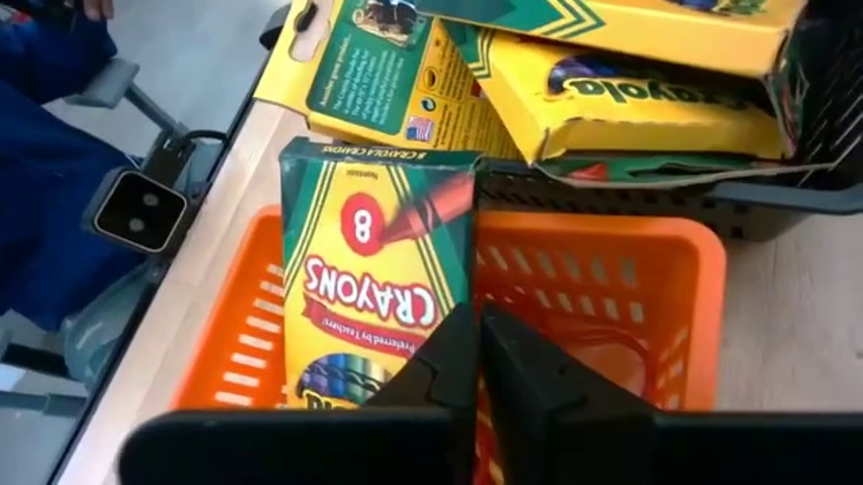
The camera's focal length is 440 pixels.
Input: How far from the tips of my gripper is the yellow-and-green crayon box at (585, 100)? (Unit: centimetres) Digits only.
Output: 5.8
Input: how to center the jaws on the top box at (723, 35)? left or right, up or down, how much
(Unit: centimetres)
Output: 5.3 to the right and 6.5 up
Input: What's the camera depth reading for the top box at (723, 35)? (Unit: centimetres) Digits only.
Output: 9.5
